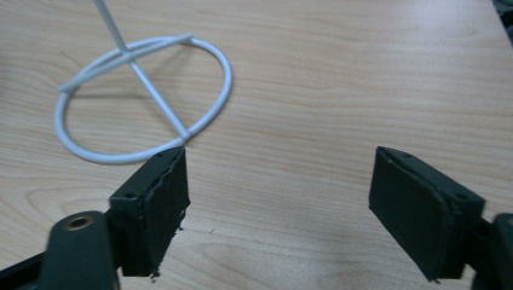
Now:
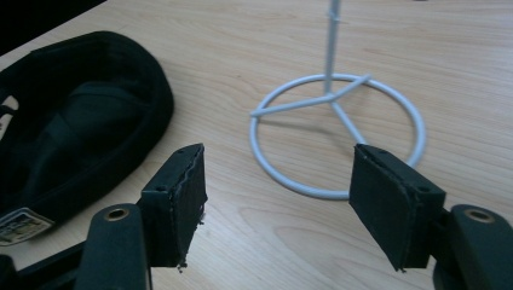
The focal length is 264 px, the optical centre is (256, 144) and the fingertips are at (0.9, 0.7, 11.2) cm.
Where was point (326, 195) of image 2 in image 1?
[125, 159]
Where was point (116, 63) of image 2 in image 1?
out of view
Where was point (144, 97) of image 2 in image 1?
out of view
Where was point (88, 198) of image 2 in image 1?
out of view
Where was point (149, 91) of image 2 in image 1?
out of view
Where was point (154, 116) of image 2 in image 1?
out of view
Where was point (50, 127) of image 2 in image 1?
out of view
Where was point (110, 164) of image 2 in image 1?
out of view
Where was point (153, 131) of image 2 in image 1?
out of view
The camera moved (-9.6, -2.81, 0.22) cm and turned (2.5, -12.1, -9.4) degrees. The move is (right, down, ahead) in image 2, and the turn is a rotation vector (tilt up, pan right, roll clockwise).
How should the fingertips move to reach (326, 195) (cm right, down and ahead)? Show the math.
Same point in image 1: (125, 159)
Lens distortion: small
Corrected for the turn = (125, 159) rotated by (-2.5, 12.1, 9.4) degrees = (187, 153)
Shift in x = 187 - 326 = -139 px
Pixels from centre = 187 - 256 = -69 px
Depth = (focal length * move right - pixels from centre * move ahead) / shift = (264 * (-9.6) - (-69) * 0.22) / (-139) = (-2534.4 - (-15.18)) / (-139) = -2519.22 / (-139) = 18.1 cm
Right of the camera = (x - centre x) * depth / focal length = (326 - 256) * 18.1 / 264 = 4.8 cm
Down from the camera = (y - centre y) * depth / focal length = (195 - 144) * 18.1 / 264 = 3.5 cm
Offset = (right, down, depth) - fingertips = (4.8, 3.5, 18.1) - (0.9, 0.7, 11.2) = (3.9, 2.8, 6.9) cm
Between the fingers? no
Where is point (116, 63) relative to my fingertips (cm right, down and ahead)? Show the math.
Same point in image 1: out of view, so can't triangulate
Estimated depth ≈ 29.4 cm
Right of the camera ≈ -15.7 cm
Down from the camera ≈ -9.2 cm
Offset = (right, down, depth) - fingertips = (-15.7, -9.2, 29.4) - (0.9, 0.7, 11.2) = (-16.6, -9.9, 18.2) cm
Between the fingers? no
